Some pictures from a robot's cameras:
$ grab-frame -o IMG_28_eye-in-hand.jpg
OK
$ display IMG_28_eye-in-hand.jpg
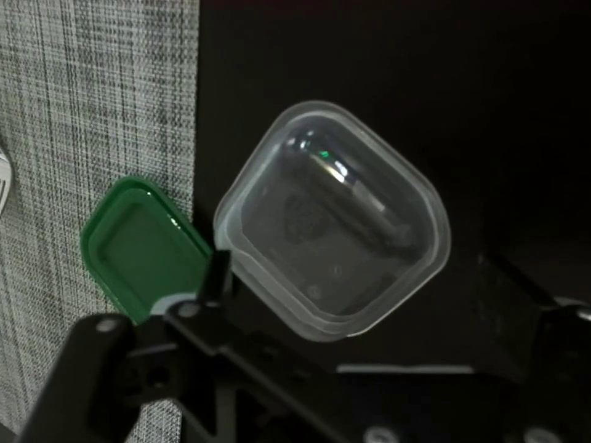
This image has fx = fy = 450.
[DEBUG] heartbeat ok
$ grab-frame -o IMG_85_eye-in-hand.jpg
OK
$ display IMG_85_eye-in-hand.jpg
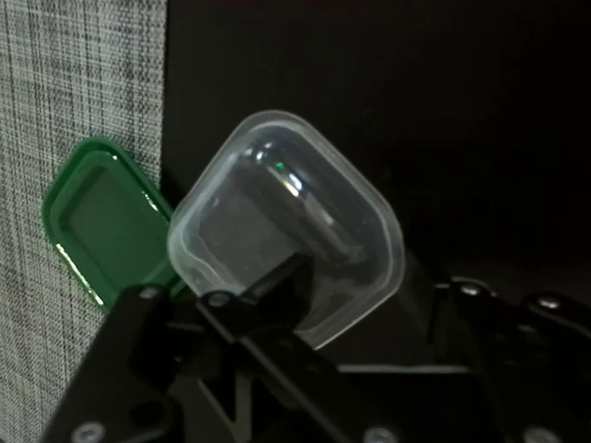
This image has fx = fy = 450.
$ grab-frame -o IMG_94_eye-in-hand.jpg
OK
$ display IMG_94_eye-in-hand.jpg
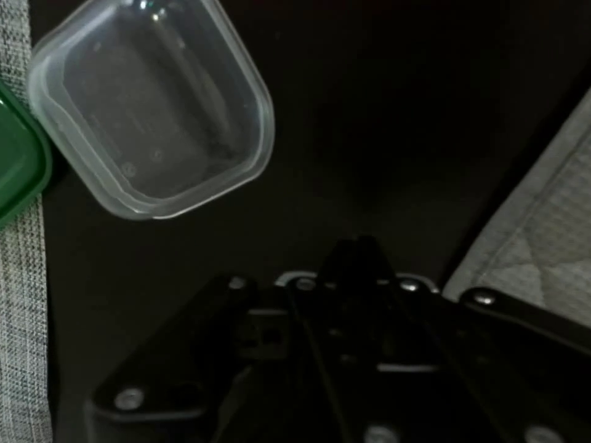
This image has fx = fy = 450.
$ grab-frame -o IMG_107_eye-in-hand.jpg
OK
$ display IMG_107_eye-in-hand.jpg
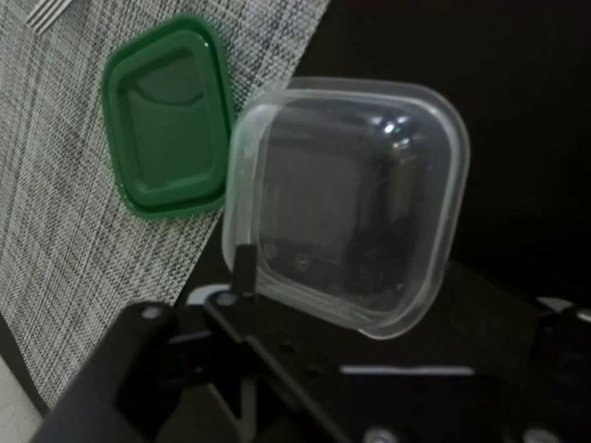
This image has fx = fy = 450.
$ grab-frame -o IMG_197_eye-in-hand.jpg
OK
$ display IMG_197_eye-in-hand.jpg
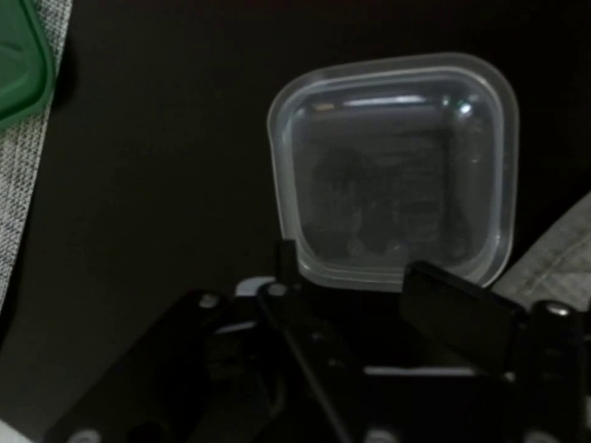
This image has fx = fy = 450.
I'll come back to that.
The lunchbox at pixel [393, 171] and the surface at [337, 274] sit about 52 mm from each other.
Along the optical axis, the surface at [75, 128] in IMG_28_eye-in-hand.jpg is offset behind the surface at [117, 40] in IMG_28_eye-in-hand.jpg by 34 mm.
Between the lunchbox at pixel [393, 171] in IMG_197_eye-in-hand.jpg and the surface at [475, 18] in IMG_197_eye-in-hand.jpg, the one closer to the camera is the surface at [475, 18] in IMG_197_eye-in-hand.jpg.
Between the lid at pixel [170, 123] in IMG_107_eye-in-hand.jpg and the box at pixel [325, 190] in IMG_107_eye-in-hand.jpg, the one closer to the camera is the box.
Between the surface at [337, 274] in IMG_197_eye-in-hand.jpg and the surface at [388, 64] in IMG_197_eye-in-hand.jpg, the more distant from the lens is the surface at [337, 274] in IMG_197_eye-in-hand.jpg.
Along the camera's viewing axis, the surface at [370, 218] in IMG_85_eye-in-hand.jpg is 156 mm out.
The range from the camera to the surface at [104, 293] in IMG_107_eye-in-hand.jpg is 280 mm.
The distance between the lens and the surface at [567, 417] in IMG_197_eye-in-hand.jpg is 77 mm.
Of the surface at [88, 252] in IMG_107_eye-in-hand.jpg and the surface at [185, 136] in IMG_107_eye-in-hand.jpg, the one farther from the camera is the surface at [88, 252] in IMG_107_eye-in-hand.jpg.
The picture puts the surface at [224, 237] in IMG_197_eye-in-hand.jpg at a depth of 220 mm.
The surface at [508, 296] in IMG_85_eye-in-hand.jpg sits 166 mm from the camera.
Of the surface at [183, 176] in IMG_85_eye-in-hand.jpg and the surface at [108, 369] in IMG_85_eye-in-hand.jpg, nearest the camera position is the surface at [108, 369] in IMG_85_eye-in-hand.jpg.
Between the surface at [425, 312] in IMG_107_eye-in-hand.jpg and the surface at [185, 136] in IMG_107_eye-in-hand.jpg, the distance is 137 mm.
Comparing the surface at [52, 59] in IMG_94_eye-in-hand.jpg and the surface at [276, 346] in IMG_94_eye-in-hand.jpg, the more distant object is the surface at [52, 59] in IMG_94_eye-in-hand.jpg.
